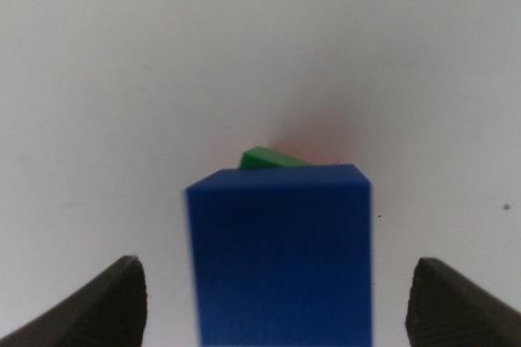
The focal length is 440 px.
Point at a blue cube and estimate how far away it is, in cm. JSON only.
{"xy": [279, 220], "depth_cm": 14.0}
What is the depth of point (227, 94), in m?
0.256
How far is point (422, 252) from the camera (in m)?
0.257
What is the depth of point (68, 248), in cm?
27.1
